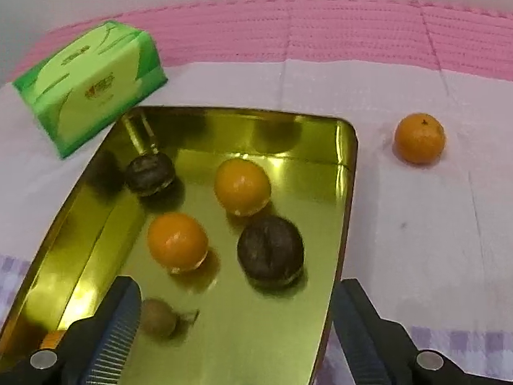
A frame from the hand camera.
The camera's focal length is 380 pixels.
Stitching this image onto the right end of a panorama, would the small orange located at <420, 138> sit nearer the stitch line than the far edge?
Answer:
no
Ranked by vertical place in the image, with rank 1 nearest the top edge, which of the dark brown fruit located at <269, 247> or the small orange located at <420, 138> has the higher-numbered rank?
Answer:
the dark brown fruit
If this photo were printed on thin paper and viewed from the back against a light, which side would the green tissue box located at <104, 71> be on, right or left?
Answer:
right
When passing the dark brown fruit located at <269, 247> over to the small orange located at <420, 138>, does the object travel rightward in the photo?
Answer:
yes
